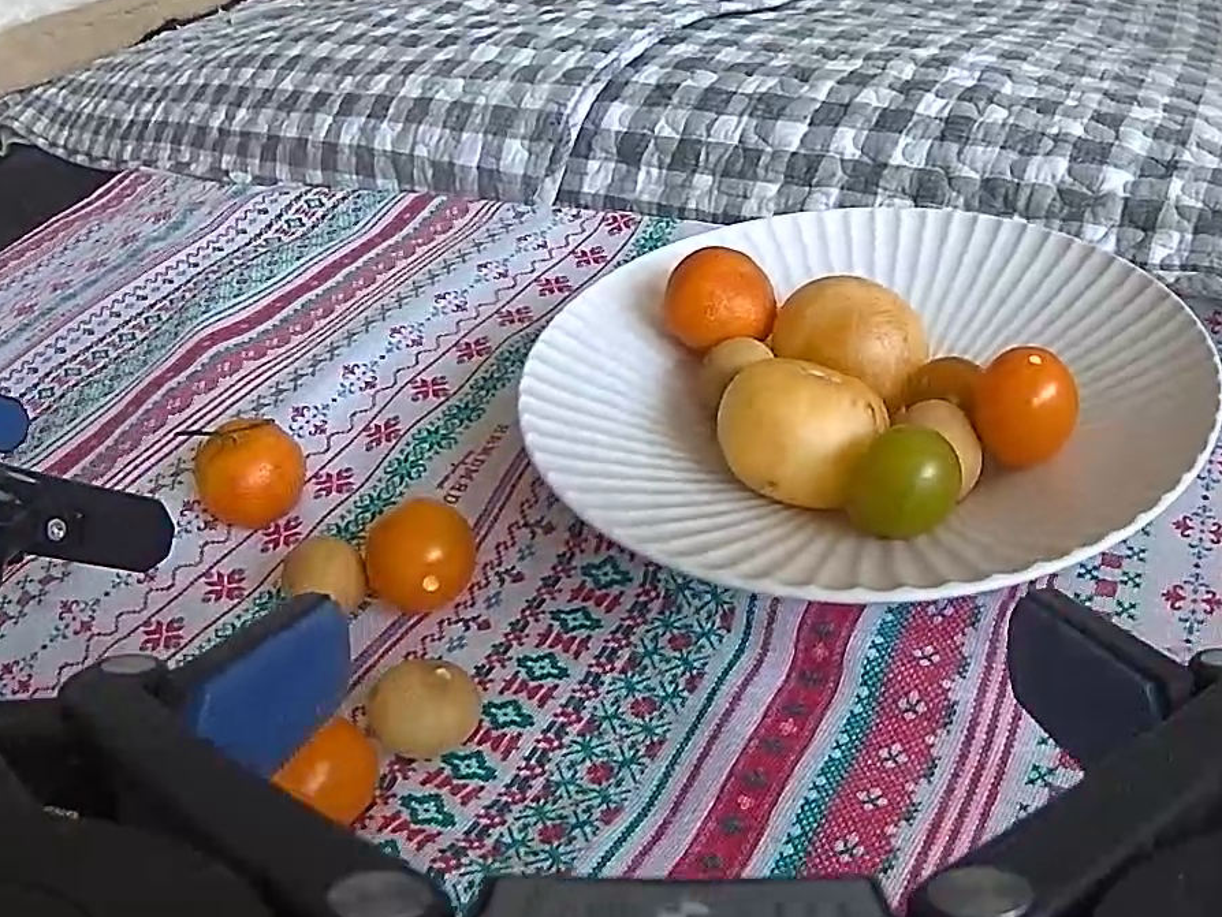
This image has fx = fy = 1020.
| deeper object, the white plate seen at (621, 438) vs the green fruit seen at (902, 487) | the white plate |
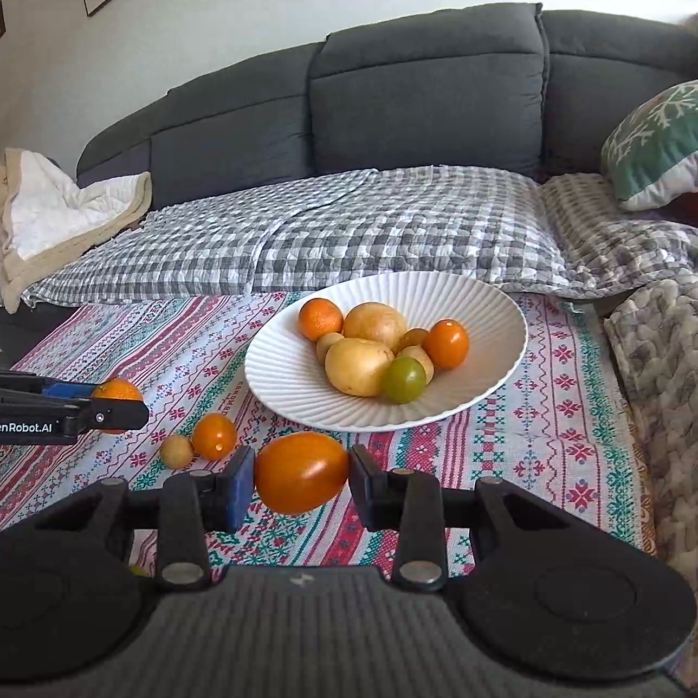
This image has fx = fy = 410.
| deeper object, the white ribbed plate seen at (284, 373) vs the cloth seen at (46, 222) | the cloth |
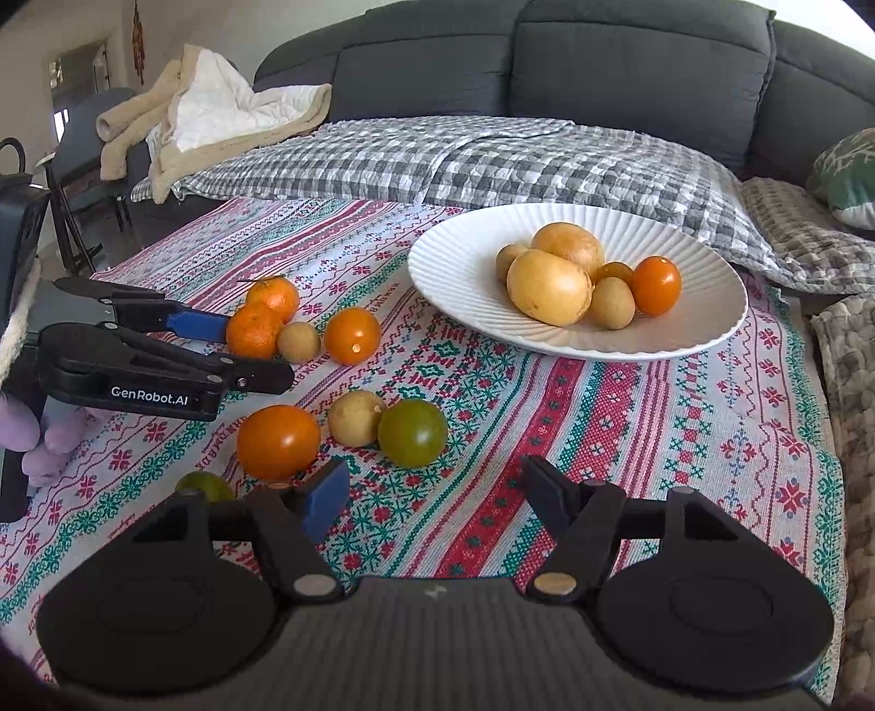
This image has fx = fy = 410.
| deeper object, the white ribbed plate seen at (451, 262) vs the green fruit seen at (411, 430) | the white ribbed plate |
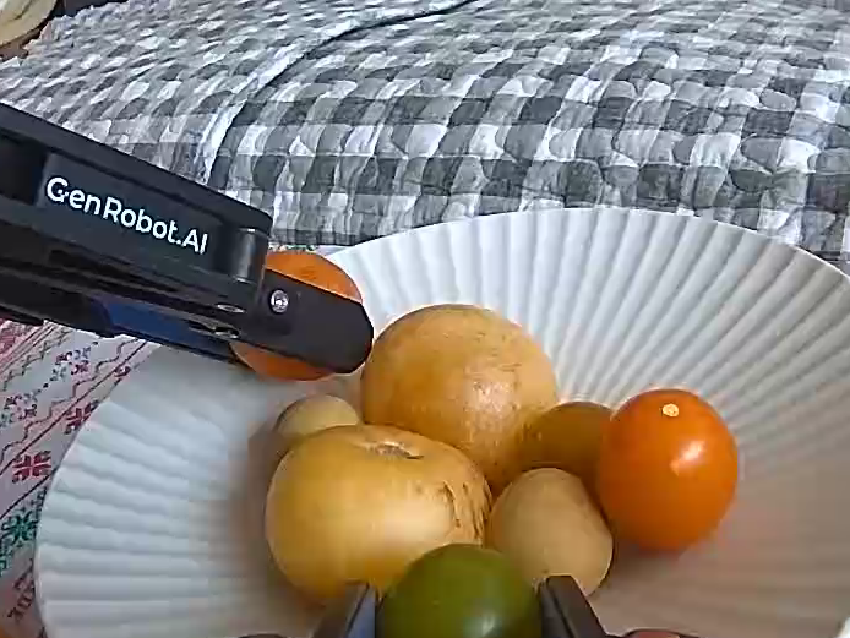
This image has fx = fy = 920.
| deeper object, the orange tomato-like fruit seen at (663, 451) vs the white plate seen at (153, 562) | the white plate |
